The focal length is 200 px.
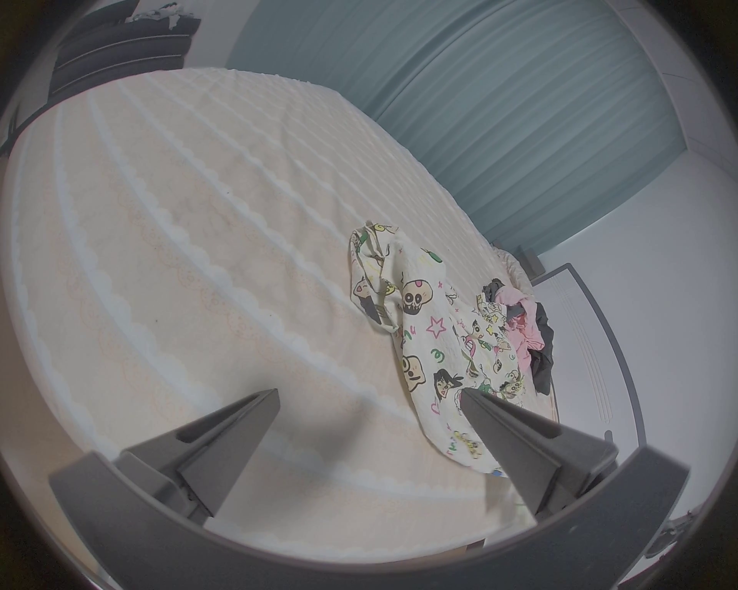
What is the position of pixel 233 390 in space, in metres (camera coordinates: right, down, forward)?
(-0.093, 0.067, 0.114)

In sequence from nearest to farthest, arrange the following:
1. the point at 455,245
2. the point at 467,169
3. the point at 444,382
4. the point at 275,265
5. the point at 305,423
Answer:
the point at 305,423 < the point at 275,265 < the point at 444,382 < the point at 455,245 < the point at 467,169

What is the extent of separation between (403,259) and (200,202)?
234 mm

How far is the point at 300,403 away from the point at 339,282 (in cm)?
13.3

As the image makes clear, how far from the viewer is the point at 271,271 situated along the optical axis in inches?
6.98

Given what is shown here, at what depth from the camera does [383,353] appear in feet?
0.717

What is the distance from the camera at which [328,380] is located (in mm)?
164

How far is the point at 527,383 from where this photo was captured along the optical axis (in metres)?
0.540

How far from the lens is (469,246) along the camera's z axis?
74.2cm

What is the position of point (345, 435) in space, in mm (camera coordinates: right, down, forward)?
(-19, 119, 148)

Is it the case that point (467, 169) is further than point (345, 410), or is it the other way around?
point (467, 169)

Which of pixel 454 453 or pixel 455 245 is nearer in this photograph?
pixel 454 453

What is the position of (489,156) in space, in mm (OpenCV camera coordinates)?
(847, -966, 1083)

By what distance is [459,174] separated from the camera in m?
1.237

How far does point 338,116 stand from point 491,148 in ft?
3.693

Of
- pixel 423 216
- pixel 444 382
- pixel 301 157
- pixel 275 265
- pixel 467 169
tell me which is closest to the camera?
pixel 275 265

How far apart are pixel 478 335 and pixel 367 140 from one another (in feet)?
2.335

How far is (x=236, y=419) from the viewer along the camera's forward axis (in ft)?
0.183

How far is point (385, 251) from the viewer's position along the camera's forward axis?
0.268 metres

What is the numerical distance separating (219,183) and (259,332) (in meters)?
0.177

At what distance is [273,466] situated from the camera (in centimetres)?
10.4

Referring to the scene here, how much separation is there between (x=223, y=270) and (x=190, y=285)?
0.031 m

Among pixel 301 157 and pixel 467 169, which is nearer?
pixel 301 157
